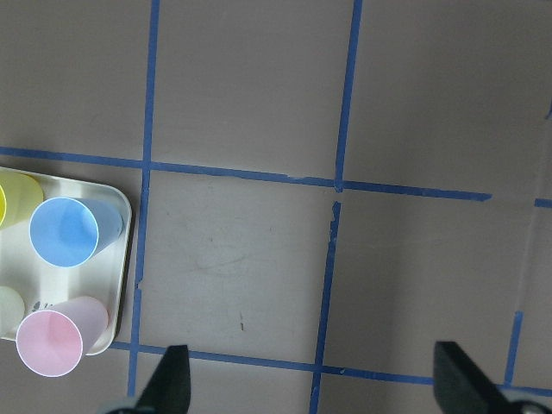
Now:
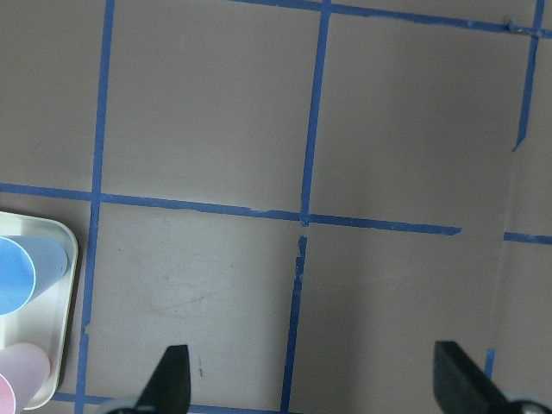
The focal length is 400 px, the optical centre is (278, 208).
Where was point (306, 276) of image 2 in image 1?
[340, 239]
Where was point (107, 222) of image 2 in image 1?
[157, 188]
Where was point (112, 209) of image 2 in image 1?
[161, 176]
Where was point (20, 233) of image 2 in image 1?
[81, 197]
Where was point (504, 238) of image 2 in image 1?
[535, 204]
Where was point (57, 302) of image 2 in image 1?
[113, 260]
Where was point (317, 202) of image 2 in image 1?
[351, 169]
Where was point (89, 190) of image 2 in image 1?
[140, 158]
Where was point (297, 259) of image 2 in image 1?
[332, 223]
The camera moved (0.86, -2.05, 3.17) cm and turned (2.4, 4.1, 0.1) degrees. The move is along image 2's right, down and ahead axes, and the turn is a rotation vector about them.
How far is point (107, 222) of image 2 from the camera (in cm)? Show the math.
Same point in image 1: (157, 188)
Lens distortion: small
Corrected for the turn = (157, 188) rotated by (-2.4, -4.1, -0.1) degrees = (125, 205)
Disparity in x = 125 - 107 = 18 px
Pixels from centre = 125 - 278 = -153 px
Depth = (focal length * move right - pixels from centre * move ahead) / disparity = (400 * 0.86 - (-153) * 3.17) / 18 = (344 - (-485.01)) / 18 = 829.01 / 18 = 46.1 cm
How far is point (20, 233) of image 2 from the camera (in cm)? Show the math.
Same point in image 1: (81, 197)
Lens distortion: small
Corrected for the turn = (81, 197) rotated by (-2.4, -4.1, -0.1) degrees = (44, 214)
Disparity in x = 44 - 20 = 24 px
Pixels from centre = 44 - 278 = -234 px
Depth = (focal length * move right - pixels from centre * move ahead) / disparity = (400 * 0.86 - (-234) * 3.17) / 24 = (344 - (-741.78)) / 24 = 1085.78 / 24 = 45.2 cm
